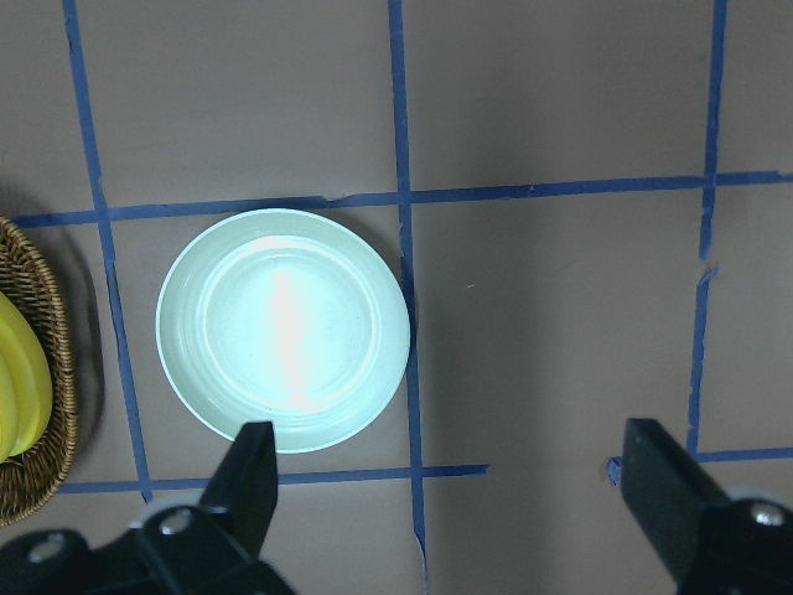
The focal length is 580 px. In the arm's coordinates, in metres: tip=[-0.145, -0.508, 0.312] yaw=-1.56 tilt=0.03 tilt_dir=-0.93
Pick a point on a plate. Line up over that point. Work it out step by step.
Plate: pixel (281, 322)
Spot straight below the gripper: (421, 269)
Error right in the picture ≈ -0.113 m
Error up in the picture ≈ -0.040 m
Picture right, in the arm's axes = (cos(yaw), sin(yaw)) = (cos(-1.56), sin(-1.56)) = (0.011, -1.000)
Picture up, in the arm's axes = (-sin(yaw), cos(yaw)) = (1.000, 0.011)
Move = error right · picture right + error up · picture up = -0.113 · (0.011, -1.000) + (-0.040) · (1.000, 0.011) = (-0.041, 0.113) m
Target = tip + move = (-0.145, -0.508) + (-0.041, 0.113) = (-0.186, -0.395) m
Distance to move = √((-0.041)² + 0.113²) = 0.120 m
Lined up before moving (within 0.02 m)? 0.120 ≥ 0.02, so no
